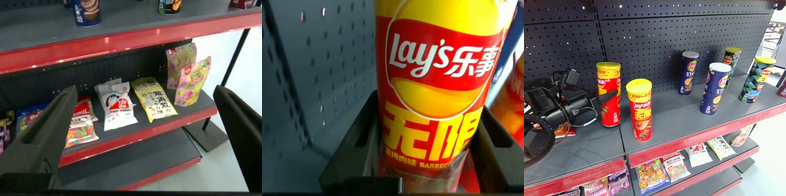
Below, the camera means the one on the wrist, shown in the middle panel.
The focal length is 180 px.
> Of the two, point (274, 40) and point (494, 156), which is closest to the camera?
Point (494, 156).
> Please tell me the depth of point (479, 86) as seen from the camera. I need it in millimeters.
69 millimeters.
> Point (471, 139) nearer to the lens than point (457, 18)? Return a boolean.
False
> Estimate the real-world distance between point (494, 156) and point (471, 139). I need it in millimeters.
17 millimeters.
